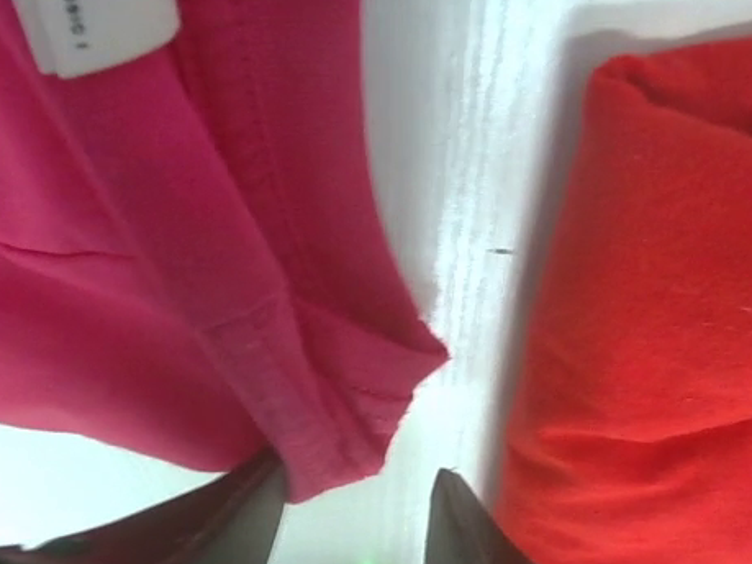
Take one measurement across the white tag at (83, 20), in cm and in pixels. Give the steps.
Physical span ~ 1.9 cm
Edge pixels: (20, 20), (179, 20)
Span in the image = 179 - 20 = 159 px
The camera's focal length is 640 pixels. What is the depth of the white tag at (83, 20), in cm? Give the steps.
Distance = focal length * physical span / span in the image = 640 * 1.9 / 159 = 7.6 cm
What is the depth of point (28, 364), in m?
0.130
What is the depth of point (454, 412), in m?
0.172
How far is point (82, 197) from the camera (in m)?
0.102
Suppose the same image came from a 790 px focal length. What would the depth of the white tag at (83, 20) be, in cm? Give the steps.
Distance = focal length * physical span / span in the image = 790 * 1.9 / 159 = 9.4 cm
